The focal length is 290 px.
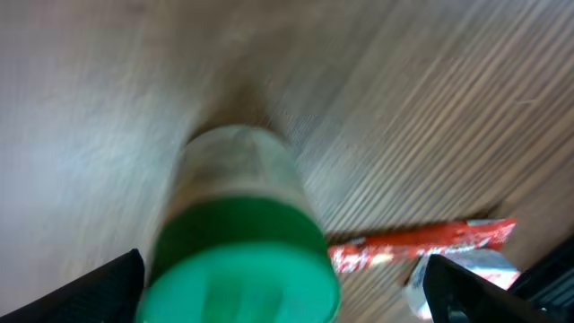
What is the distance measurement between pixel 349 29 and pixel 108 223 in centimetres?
16.7

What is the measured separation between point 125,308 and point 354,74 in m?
0.13

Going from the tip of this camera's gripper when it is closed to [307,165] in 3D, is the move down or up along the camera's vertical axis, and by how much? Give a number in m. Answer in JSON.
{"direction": "up", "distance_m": 0.032}

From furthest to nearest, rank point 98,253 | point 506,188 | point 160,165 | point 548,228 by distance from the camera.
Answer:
point 548,228 → point 506,188 → point 98,253 → point 160,165

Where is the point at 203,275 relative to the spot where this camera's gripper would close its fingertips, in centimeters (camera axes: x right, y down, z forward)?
(-1.9, -0.7, -2.6)

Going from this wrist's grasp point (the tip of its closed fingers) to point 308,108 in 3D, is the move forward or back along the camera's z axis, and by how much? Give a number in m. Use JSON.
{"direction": "forward", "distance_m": 0.054}

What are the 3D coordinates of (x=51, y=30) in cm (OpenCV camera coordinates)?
(-9.3, -5.2, 11.6)

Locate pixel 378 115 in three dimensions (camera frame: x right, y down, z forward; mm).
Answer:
(51, -25, 158)

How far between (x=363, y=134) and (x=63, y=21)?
0.15m

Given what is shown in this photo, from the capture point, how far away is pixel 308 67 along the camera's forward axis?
138 millimetres

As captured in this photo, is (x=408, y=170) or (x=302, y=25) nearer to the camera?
(x=302, y=25)

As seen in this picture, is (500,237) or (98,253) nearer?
(98,253)

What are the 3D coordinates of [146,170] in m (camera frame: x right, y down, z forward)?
(-0.073, 0.005, 0.153)

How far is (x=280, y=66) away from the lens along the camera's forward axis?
0.14 m

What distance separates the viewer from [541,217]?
0.754ft

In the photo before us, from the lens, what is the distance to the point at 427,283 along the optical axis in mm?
93

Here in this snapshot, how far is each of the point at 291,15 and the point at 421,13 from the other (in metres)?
0.06

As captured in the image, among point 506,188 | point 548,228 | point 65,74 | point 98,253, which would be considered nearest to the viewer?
point 65,74

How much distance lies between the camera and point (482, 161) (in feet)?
0.62

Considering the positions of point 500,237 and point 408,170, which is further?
point 500,237

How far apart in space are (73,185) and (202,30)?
0.11m

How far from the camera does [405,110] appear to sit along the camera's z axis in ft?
0.52

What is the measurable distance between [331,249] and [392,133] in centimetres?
9.0

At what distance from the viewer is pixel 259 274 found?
0.07m

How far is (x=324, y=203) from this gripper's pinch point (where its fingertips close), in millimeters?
93

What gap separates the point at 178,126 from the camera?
14.4cm

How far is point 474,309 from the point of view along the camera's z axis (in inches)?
2.78
